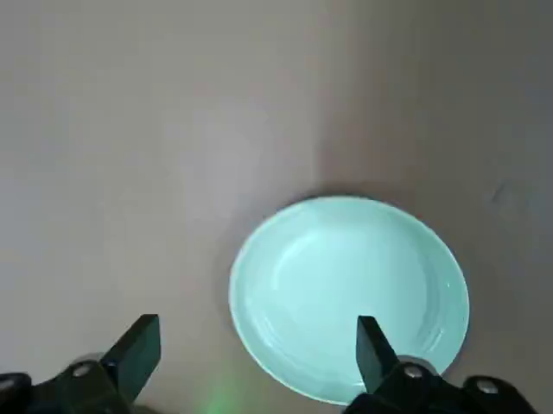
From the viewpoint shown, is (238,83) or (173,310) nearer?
(238,83)

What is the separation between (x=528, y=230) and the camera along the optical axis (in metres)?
0.258

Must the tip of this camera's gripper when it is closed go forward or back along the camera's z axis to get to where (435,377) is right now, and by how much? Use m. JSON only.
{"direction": "back", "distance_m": 0.062}

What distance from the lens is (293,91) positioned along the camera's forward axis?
266mm

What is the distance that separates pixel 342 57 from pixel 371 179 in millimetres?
97

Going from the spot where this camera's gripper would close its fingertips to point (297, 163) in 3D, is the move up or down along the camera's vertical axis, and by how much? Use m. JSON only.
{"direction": "up", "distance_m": 0.091}

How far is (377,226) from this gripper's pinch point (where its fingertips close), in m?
0.151

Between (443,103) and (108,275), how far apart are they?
35.3 centimetres

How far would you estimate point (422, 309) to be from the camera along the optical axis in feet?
0.945

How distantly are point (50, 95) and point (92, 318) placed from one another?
23.9cm

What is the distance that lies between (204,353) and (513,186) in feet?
1.073

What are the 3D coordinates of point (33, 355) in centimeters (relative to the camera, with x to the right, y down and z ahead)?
(-30.0, 17.7, 40.8)

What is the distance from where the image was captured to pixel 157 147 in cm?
30.2

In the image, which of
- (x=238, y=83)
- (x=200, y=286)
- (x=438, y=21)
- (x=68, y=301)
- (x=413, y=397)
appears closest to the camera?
(x=413, y=397)

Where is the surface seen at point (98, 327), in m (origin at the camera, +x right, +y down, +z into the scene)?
(-0.204, 0.131, 0.376)

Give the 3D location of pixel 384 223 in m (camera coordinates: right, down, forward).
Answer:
(0.086, 0.010, 0.269)

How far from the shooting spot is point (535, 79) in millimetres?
229

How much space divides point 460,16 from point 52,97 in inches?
13.67

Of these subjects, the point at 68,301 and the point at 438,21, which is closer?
the point at 438,21

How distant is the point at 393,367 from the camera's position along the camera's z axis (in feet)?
0.332

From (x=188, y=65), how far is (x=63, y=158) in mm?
160

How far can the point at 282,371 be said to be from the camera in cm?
31.7

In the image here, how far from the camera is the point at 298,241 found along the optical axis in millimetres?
292

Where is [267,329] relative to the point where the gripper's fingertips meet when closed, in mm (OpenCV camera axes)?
(-2, 60, 159)

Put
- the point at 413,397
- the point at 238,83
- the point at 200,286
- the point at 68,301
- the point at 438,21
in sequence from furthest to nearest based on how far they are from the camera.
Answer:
the point at 68,301 > the point at 200,286 > the point at 238,83 > the point at 438,21 > the point at 413,397

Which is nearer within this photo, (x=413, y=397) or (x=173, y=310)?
(x=413, y=397)

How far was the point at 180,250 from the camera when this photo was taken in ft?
1.075
